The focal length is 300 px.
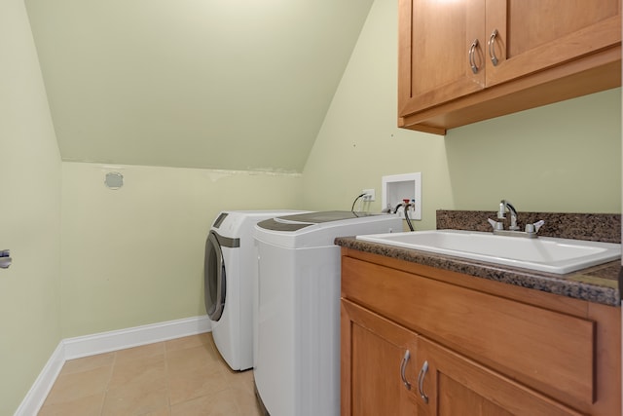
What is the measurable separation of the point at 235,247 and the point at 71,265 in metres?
1.24

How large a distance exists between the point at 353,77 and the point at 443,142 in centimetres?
98

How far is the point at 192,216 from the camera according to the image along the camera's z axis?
96.5 inches

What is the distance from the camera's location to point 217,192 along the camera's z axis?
2.55 meters

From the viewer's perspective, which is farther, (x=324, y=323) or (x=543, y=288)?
(x=324, y=323)

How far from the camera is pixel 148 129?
2.12m

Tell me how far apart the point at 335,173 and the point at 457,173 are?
1.08 meters

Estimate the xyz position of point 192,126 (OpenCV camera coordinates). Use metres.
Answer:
(-0.89, -0.61, 2.22)

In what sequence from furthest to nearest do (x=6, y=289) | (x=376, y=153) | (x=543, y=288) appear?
(x=376, y=153), (x=6, y=289), (x=543, y=288)

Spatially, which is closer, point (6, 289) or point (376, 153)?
point (6, 289)

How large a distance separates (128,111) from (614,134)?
247cm

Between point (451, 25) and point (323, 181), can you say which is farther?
point (323, 181)

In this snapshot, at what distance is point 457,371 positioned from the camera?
74cm

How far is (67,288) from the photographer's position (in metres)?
2.08

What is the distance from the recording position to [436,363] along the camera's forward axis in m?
0.80

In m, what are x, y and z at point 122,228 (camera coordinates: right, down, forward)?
(-1.42, 0.15, 2.22)

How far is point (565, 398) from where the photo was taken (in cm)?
56

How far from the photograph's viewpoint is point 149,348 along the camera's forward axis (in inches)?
87.3

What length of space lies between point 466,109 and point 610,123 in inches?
17.0

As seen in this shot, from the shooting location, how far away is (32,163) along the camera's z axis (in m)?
1.55

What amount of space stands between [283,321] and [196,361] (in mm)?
1177

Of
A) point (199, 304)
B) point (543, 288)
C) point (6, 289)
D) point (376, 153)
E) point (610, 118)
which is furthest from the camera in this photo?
point (199, 304)

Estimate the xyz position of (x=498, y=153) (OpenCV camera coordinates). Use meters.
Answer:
(0.81, -0.24, 1.28)
